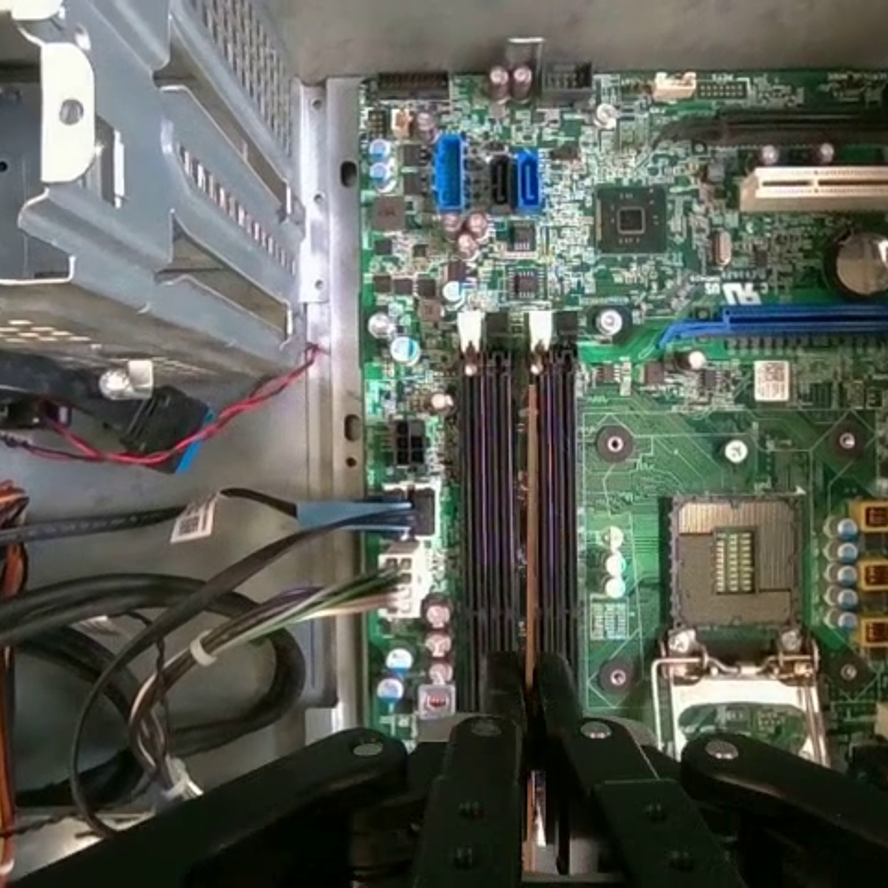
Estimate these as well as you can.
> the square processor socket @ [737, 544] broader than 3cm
yes
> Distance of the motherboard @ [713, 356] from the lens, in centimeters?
23.5cm
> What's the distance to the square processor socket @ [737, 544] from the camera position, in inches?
9.3in
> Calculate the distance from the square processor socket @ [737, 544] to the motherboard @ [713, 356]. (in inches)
2.4in
